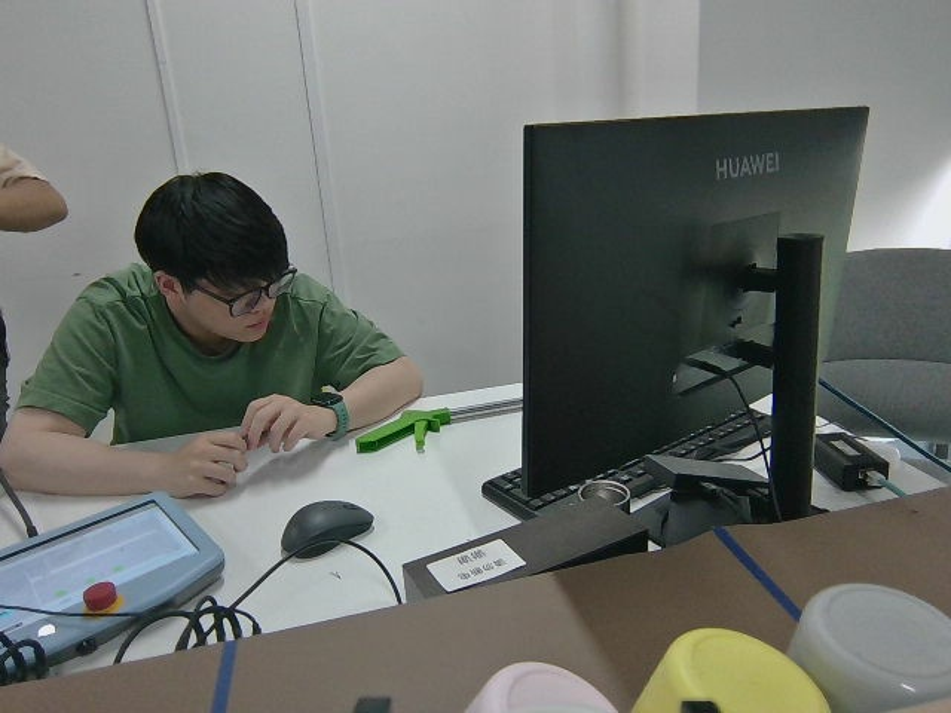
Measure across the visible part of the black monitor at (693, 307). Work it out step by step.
True size ~ 31.3 cm
Opposite edges: (693, 431), (695, 116)
Size in pixels = sqrt((695 - 693)**2 + (431 - 116)**2) = 315 px
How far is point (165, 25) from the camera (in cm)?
201.0
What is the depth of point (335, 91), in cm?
217.5
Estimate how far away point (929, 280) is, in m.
1.492
